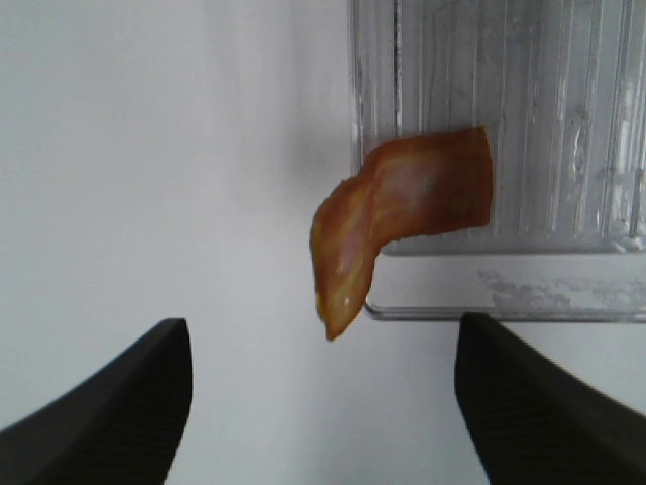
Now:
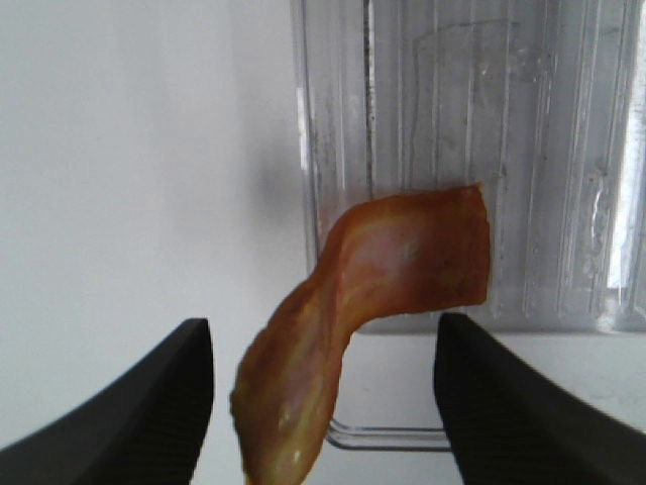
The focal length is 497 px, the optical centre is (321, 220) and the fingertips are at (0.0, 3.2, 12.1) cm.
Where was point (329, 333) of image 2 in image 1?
[368, 226]
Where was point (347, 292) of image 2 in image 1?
[379, 211]
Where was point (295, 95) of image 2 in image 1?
[342, 56]
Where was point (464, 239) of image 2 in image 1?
[472, 172]
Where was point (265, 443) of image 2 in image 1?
[329, 276]
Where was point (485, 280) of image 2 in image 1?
[488, 206]
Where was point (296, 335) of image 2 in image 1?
[348, 211]
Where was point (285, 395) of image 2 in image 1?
[341, 250]
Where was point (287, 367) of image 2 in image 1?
[342, 230]
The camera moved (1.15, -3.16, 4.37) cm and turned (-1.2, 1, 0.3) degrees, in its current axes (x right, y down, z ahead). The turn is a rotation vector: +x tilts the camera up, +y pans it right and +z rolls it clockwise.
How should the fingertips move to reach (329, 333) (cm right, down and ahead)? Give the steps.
In image 1: (368, 226)
Lens distortion: small
Without the rotation = (368, 226) rotated by (1.2, -1, -0.3) degrees = (359, 215)
Parallax in y = 215 - 333 = -118 px
Pixels from centre = 215 - 220 = -5 px
Depth = (focal length · move down - pixels from centre · move ahead) / parallax = (497 · (-3.16) - (-5) · 4.37) / (-118) = (-1570.52 - (-21.85)) / (-118) = -1548.67 / (-118) = 13.1 cm
Right of the camera = (x - centre x) · depth / focal length = (329 - 321) · 13.1 / 497 = 0.2 cm
Down from the camera = (y - centre y) · depth / focal length = (333 - 220) · 13.1 / 497 = 3.0 cm
From the fingertips = (right, down, depth) - fingertips = (0.2, 3.0, 13.1) - (0.0, 3.2, 12.1) = (0.2, -0.2, 1.0) cm
Would the fingertips close on that exact spot? maybe
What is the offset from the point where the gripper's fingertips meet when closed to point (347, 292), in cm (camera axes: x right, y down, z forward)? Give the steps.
In image 1: (379, 211)
Lens distortion: small
Without the rotation = (379, 211) rotated by (1.2, -1, -0.3) degrees = (370, 200)
Parallax in y = 200 - 292 = -92 px
Pixels from centre = 200 - 220 = -20 px
Depth = (focal length · move down - pixels from centre · move ahead) / parallax = (497 · (-3.16) - (-20) · 4.37) / (-92) = (-1570.52 - (-87.4)) / (-92) = -1483.12 / (-92) = 16.1 cm
Right of the camera = (x - centre x) · depth / focal length = (347 - 321) · 16.1 / 497 = 0.8 cm
Down from the camera = (y - centre y) · depth / focal length = (292 - 220) · 16.1 / 497 = 2.3 cm
From the fingertips = (right, down, depth) - fingertips = (0.8, 2.3, 16.1) - (0.0, 3.2, 12.1) = (0.8, -0.9, 4.0) cm
Would the fingertips close on that exact spot? no
